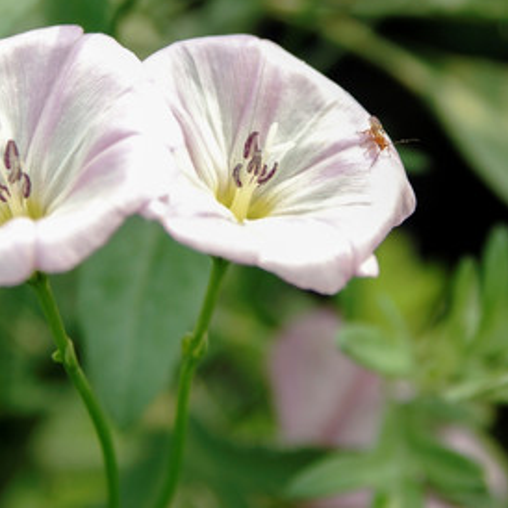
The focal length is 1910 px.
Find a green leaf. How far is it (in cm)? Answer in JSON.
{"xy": [138, 314], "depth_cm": 15.9}
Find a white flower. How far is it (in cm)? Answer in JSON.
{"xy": [0, 160], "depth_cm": 13.9}
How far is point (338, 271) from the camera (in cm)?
12.8
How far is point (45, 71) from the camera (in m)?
0.14
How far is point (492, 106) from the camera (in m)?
0.21
